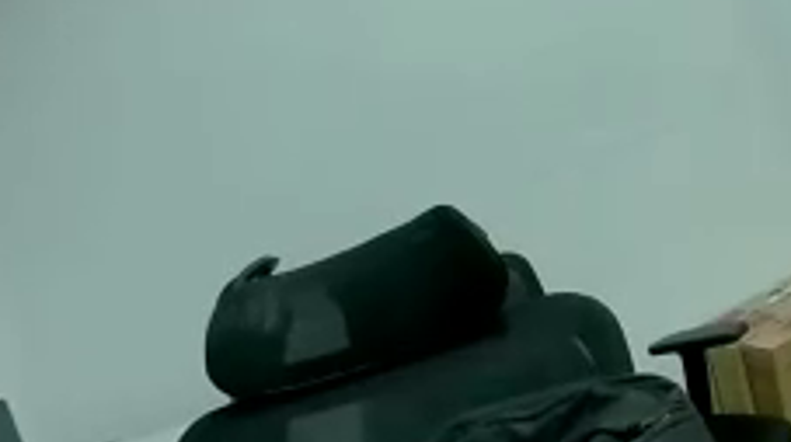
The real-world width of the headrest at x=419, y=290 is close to 16 cm.
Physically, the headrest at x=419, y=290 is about 37 cm in length.
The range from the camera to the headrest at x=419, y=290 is 61 cm.
